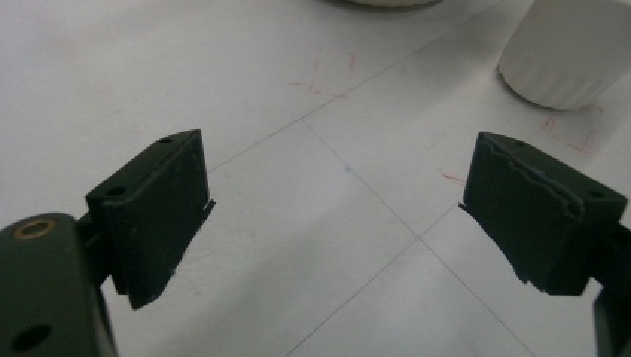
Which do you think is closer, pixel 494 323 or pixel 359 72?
pixel 494 323

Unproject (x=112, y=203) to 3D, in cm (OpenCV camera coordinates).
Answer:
(-4.1, 0.5, 6.4)

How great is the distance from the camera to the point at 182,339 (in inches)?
4.99

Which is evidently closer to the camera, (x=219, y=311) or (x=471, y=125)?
(x=219, y=311)

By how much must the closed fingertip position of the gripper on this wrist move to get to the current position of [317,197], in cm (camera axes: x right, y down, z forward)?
(-0.4, 1.4, 5.6)

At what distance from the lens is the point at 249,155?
0.573 feet

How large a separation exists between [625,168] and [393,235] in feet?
0.467

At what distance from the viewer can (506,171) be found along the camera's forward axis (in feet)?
0.269

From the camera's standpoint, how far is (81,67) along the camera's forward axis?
0.201 meters

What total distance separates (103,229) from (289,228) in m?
0.094

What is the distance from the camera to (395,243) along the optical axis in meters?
0.153

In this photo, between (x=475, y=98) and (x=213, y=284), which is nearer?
(x=213, y=284)

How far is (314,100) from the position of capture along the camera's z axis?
19.7 cm

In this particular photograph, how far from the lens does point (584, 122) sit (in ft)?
0.644

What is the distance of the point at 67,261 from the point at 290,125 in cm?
14.1

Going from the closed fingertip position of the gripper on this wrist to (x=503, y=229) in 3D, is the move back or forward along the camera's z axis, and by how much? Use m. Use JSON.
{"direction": "back", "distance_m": 0.023}

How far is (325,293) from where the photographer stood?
0.458ft

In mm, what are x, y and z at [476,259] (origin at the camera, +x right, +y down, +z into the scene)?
(75, 38, 150)

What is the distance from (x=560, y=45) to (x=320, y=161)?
139 millimetres

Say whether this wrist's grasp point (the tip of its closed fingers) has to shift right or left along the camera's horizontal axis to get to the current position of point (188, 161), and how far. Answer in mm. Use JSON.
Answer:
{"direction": "left", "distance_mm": 40}

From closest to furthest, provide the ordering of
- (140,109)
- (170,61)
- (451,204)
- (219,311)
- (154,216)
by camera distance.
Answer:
(154,216)
(219,311)
(451,204)
(140,109)
(170,61)

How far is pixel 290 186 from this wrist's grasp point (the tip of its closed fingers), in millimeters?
62

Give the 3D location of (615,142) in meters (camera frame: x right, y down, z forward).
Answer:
(0.176, -0.022, 0.189)

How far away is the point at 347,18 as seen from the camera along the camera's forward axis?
9.45 inches

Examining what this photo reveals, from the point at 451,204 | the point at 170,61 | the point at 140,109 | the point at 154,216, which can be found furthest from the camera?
the point at 170,61

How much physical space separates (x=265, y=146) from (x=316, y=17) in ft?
0.403

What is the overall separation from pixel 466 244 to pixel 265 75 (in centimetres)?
15.2
